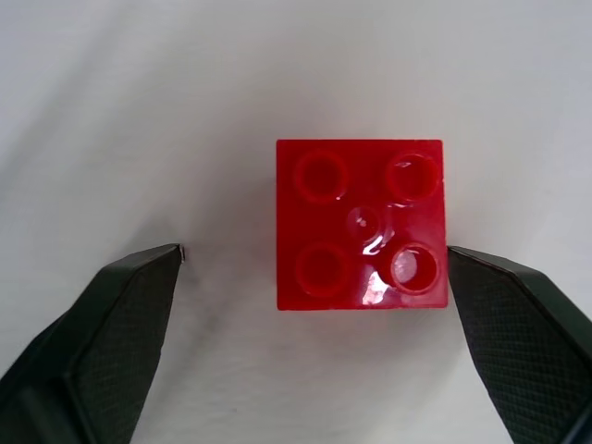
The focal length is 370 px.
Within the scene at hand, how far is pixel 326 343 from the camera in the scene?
107mm

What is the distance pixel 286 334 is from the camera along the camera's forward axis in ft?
0.35

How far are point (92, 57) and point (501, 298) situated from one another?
0.13 meters

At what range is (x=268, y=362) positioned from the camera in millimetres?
107

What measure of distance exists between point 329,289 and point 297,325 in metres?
0.03

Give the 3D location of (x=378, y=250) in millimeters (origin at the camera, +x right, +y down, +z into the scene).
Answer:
(20, 7, 83)

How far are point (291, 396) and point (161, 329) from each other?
0.148 ft

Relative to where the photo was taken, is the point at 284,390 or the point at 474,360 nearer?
the point at 474,360

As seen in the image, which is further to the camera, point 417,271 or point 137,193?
point 137,193

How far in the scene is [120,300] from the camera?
0.215ft

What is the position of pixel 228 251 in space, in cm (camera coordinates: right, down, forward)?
(-1.9, 0.9, 11.0)

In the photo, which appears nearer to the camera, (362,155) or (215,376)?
(362,155)

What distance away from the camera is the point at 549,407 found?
61mm

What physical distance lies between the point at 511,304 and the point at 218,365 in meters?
0.08

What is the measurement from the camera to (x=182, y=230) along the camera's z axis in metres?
0.11

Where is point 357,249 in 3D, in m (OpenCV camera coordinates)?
(0.015, 0.006, 0.083)

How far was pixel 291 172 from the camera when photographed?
0.273ft

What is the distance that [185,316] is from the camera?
0.352ft

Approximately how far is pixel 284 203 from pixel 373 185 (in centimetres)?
2.1

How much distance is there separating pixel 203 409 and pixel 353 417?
1.71 inches

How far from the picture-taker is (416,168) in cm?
8.6
